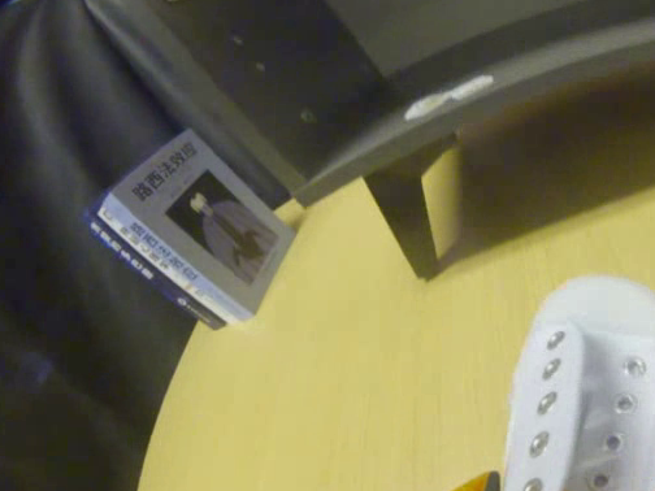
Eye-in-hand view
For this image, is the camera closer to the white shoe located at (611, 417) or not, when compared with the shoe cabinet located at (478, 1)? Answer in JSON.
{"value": true}

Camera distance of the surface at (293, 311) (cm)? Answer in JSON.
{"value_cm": 44.3}

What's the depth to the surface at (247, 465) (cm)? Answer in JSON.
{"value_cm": 30.7}

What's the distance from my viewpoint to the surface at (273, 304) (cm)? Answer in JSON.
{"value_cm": 49.9}

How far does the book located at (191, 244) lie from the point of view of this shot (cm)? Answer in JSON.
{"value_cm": 50.7}

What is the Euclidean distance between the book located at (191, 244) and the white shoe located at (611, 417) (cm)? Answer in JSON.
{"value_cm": 48.2}

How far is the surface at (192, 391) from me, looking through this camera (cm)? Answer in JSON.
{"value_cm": 50.4}

